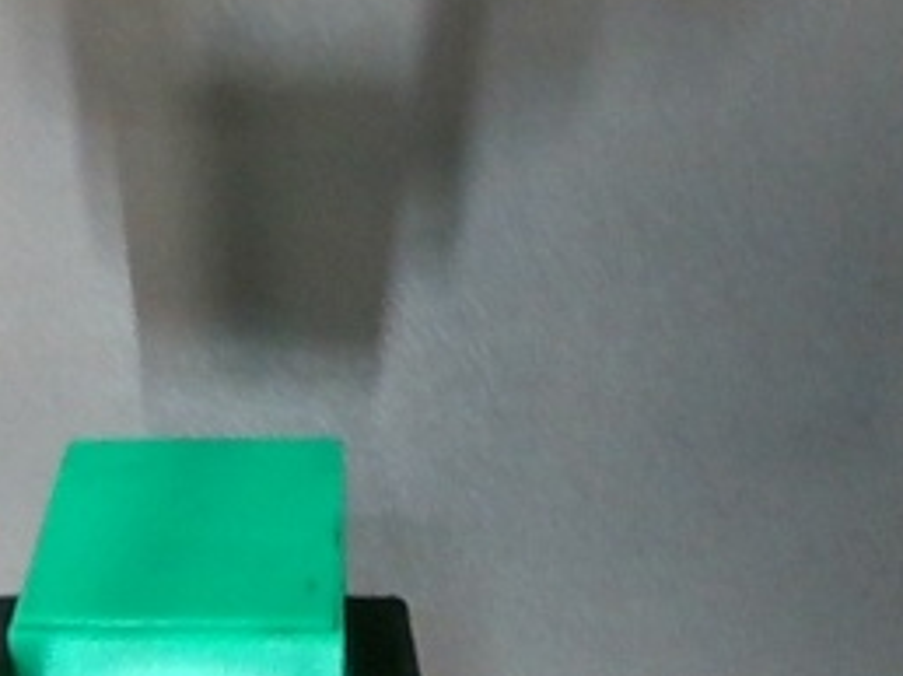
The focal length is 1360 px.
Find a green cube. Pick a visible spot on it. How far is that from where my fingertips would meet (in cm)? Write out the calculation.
Where the fingertips would meet: at (189, 667), depth ~ 16.4 cm
Green cube: at (180, 625), depth ~ 14.2 cm
Ahead = object depth - fingertip depth = 14.2 - 16.4 = -2.2 cm
Right of the fingertips ~ 0.0 cm
Down from the fingertips ~ -1.2 cm
Straight-line distance = sqrt(ahead**2 + right**2 + down**2) = sqrt((-2.2)**2 + 0.0**2 + (-1.2)**2) = 2.5 cm
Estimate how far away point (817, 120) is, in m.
0.18
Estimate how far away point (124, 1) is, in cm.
17.9
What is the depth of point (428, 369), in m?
0.20
